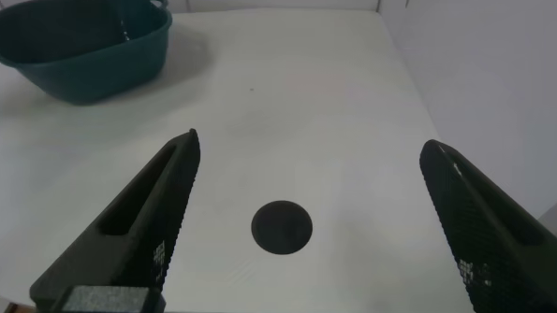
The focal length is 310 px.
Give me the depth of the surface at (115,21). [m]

0.510 m

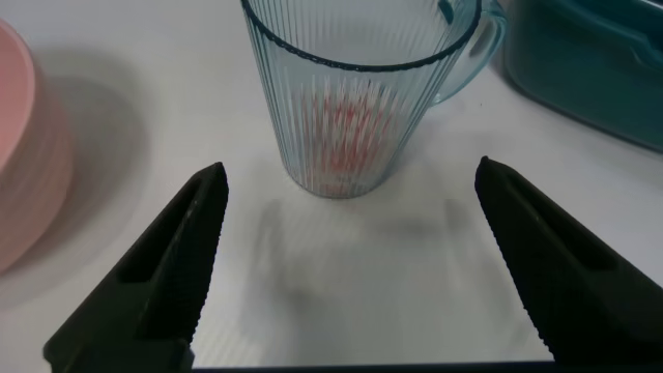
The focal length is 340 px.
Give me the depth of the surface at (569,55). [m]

0.179 m

